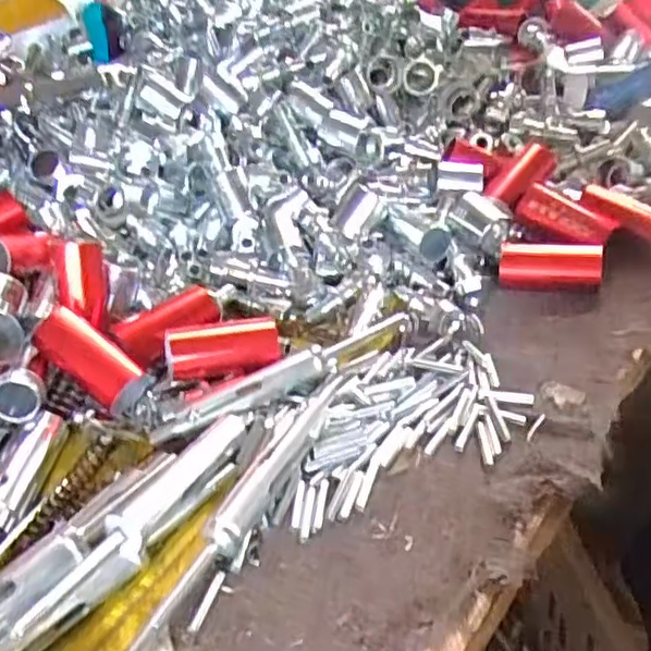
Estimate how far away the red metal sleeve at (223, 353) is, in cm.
39.2
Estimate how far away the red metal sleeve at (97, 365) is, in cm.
37.8
